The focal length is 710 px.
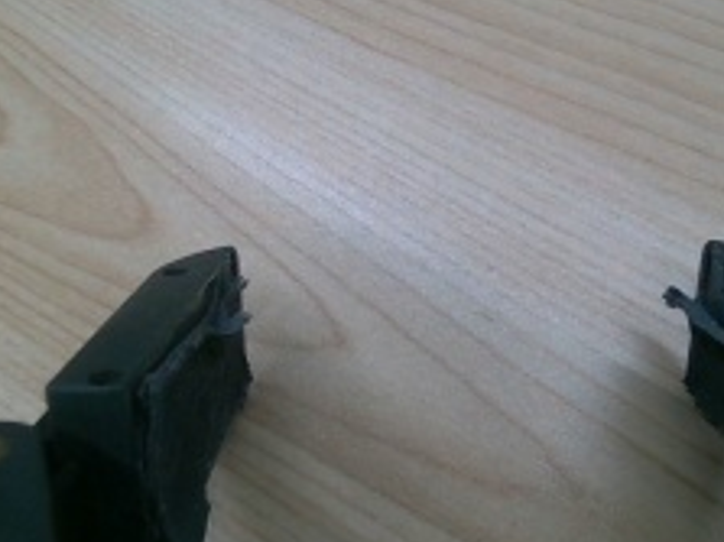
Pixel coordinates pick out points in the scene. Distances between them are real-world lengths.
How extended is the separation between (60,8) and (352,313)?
0.313ft

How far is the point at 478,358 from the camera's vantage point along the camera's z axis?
0.11m

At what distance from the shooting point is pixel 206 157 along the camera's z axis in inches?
5.09

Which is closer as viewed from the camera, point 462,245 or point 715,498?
point 715,498

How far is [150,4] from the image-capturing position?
149 millimetres

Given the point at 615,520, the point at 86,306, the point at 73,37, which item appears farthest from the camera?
the point at 73,37

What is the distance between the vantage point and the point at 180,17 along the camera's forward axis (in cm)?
14.7

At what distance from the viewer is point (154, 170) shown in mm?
129

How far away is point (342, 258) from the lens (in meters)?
0.12

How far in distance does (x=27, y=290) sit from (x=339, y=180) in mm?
54

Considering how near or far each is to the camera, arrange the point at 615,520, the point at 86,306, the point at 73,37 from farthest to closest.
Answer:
the point at 73,37 → the point at 86,306 → the point at 615,520

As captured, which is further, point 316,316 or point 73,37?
point 73,37

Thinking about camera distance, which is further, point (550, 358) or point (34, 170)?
point (34, 170)

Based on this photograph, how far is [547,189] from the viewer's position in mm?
121

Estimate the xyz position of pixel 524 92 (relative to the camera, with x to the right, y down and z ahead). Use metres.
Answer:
(0.031, -0.034, 0.132)

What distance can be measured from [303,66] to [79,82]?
0.143 feet

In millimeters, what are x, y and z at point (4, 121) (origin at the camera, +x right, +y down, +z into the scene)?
(-67, -28, 136)

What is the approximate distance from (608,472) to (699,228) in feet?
0.15

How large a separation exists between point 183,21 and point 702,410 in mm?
121

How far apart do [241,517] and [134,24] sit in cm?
10.2

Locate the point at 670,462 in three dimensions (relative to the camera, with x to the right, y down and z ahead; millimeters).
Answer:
(44, 27, 99)

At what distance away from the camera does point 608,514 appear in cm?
9.6

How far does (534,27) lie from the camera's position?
0.14 meters
